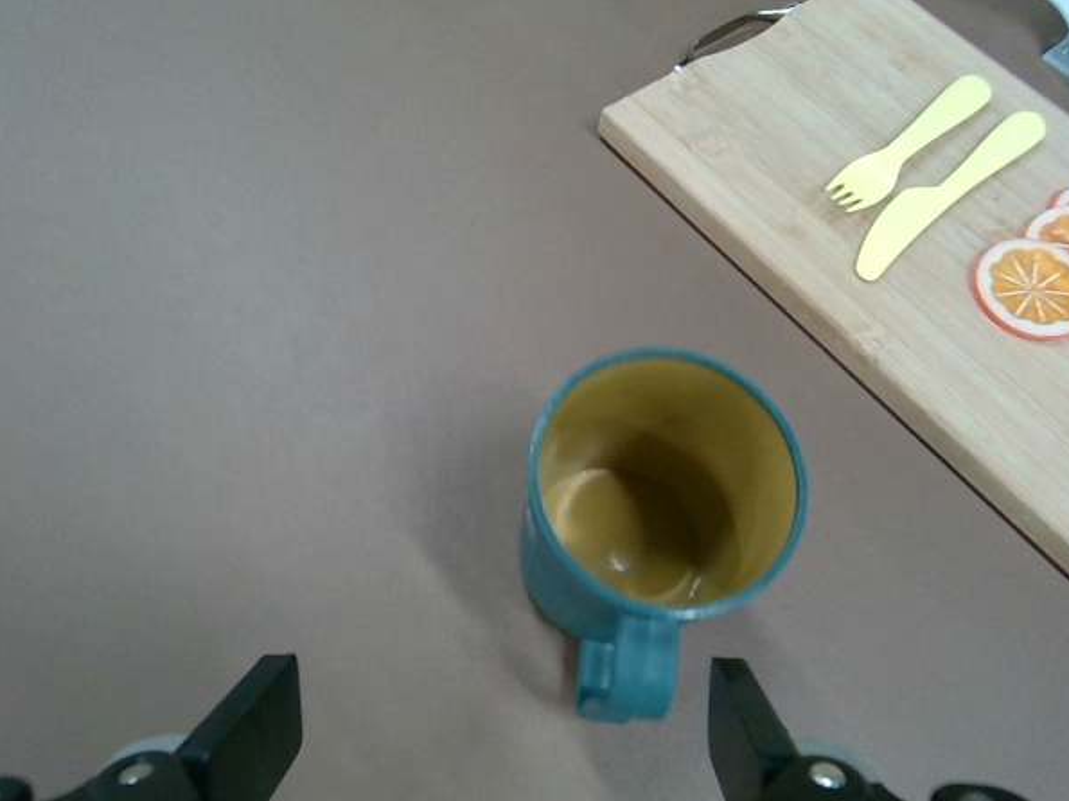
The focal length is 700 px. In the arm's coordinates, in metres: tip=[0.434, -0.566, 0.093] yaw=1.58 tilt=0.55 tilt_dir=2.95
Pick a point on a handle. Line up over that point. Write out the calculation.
Handle: pixel (627, 674)
Spot straight below the gripper: (490, 724)
Offset right in the picture ≈ 0.035 m
Offset up in the picture ≈ 0.008 m
Picture right, in the arm's axes = (cos(yaw), sin(yaw)) = (cos(1.58), sin(1.58)) = (-0.009, 1.000)
Picture up, in the arm's axes = (-sin(yaw), cos(yaw)) = (-1.000, -0.009)
Move = offset right × picture right + offset up × picture up = 0.035 × (-0.009, 1.000) + 0.008 × (-1.000, -0.009) = (-0.008, 0.035) m
Goal = tip + move = (0.434, -0.566) + (-0.008, 0.035) = (0.426, -0.531) m
Distance to move = √((-0.008)² + 0.035²) = 0.036 m
Lined up before the move (within 0.02 m)? 0.036 ≥ 0.02, so no
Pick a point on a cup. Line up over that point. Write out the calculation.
Cup: pixel (663, 516)
Spot straight below the gripper: (490, 724)
Offset right in the picture ≈ 0.073 m
Offset up in the picture ≈ 0.081 m
Picture right, in the arm's axes = (cos(yaw), sin(yaw)) = (cos(1.58), sin(1.58)) = (-0.009, 1.000)
Picture up, in the arm's axes = (-sin(yaw), cos(yaw)) = (-1.000, -0.009)
Move = offset right × picture right + offset up × picture up = 0.073 × (-0.009, 1.000) + 0.081 × (-1.000, -0.009) = (-0.082, 0.072) m
Goal = tip + move = (0.434, -0.566) + (-0.082, 0.072) = (0.352, -0.494) m
Distance to move = √((-0.082)² + 0.072²) = 0.109 m
Lined up before the move (within 0.02 m)? 0.109 ≥ 0.02, so no
